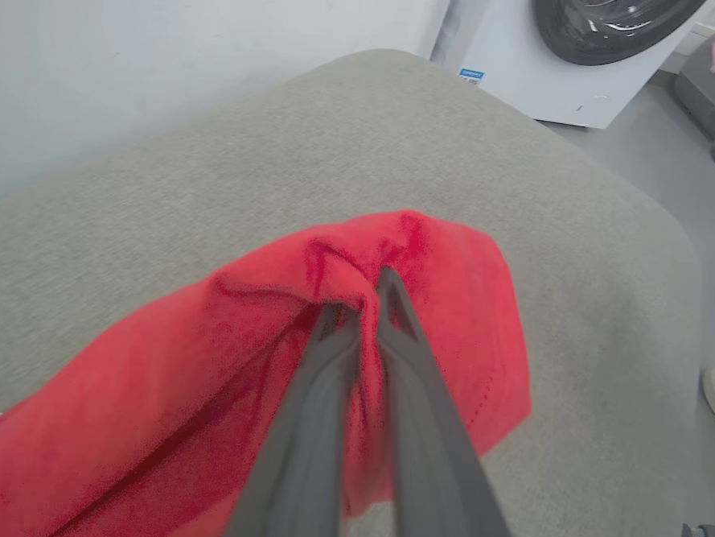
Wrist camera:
Where along the depth axis is the washing machine located at 552,78, counting from the camera? Tell me briefly.
About 117.6 cm.

Depth reading at pixel 449,30? Tell me briefly.
Roughly 106.1 cm from the viewpoint.

What distance separates pixel 96,86 from the camera? Tell me briefly.
I'd estimate 44.3 cm.

Work out how far pixel 113,8 is from the camera's viewpoint. Tell me briefly.
Approximately 40.4 cm.

In three-dimensional space, how far apart are the washing machine located at 552,78 and pixel 66,2? Tell me briefly.
Approximately 125.7 cm.

